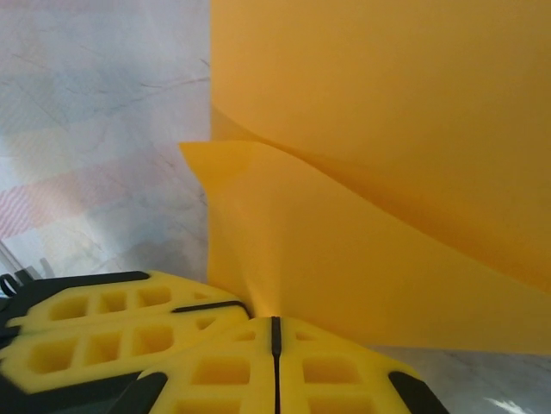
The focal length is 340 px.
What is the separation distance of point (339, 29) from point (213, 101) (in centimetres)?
4.0

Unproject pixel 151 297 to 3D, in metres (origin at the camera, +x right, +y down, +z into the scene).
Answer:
(-0.040, 0.029, 0.112)

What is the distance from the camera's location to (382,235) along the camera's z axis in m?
0.069

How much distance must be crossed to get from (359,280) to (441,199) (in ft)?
0.085

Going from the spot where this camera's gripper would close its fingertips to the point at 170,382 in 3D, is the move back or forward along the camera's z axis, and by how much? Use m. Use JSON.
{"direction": "back", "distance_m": 0.033}

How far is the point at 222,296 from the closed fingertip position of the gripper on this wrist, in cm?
2.5

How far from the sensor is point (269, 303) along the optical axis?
96mm

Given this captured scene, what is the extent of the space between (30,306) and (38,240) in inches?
9.36

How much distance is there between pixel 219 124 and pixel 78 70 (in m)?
0.081

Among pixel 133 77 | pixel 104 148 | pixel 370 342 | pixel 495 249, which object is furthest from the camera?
pixel 104 148

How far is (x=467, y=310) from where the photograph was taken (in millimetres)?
63

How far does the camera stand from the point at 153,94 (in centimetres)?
10.5

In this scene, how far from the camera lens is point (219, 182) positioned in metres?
0.097

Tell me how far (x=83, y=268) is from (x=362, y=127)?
0.231 m

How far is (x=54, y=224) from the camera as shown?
0.241 m

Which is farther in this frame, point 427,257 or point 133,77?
point 133,77

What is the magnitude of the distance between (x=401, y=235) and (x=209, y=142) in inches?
2.17

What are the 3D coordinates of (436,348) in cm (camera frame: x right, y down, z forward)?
(3.5, 3.0, 7.1)

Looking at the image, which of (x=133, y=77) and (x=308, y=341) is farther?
(x=133, y=77)

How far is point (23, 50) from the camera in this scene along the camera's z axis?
0.161m

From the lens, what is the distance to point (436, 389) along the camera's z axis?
0.075 m

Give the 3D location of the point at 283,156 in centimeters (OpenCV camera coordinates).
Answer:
(0.3, -1.2, 7.8)

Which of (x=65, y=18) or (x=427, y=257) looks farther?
(x=65, y=18)

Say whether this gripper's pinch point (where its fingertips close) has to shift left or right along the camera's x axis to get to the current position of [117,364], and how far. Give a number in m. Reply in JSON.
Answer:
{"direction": "left", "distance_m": 0.039}

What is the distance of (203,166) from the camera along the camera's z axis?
99 millimetres

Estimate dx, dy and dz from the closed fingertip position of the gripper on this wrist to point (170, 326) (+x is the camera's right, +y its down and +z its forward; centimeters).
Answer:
(-3.0, -0.2, 0.3)

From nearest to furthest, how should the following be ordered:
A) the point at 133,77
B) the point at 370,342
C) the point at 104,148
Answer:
1. the point at 370,342
2. the point at 133,77
3. the point at 104,148
